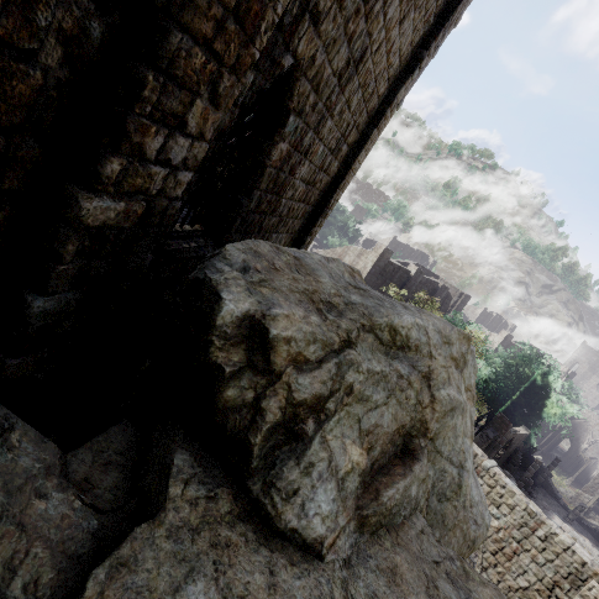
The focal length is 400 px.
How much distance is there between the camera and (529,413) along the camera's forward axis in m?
40.8

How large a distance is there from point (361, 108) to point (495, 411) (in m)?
42.2

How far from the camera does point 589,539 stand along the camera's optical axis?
128 ft

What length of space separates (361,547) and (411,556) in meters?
0.82

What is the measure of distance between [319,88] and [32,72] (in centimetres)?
522

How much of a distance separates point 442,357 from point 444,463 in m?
1.61

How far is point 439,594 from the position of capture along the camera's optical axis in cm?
444

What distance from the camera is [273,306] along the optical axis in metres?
3.65

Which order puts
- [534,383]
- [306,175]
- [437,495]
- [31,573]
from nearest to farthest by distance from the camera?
[31,573], [437,495], [306,175], [534,383]

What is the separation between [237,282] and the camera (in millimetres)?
3589

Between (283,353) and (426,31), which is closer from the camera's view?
(283,353)

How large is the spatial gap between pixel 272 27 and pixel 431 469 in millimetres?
6021

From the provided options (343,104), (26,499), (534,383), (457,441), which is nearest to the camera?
(26,499)

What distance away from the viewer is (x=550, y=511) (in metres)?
38.2

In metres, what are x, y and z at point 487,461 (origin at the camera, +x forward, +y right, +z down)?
(19.94, 8.76, 7.49)

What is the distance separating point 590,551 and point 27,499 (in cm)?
4598

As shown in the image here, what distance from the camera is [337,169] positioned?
1132 cm

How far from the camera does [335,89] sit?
7.14 m

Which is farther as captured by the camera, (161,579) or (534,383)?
(534,383)

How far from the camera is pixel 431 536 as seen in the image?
5430 millimetres

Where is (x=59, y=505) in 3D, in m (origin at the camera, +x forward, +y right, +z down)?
(2.79, -1.68, 1.42)

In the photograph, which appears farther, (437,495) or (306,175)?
(306,175)

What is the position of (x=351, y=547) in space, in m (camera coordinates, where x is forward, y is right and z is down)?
(4.02, 0.48, 2.34)
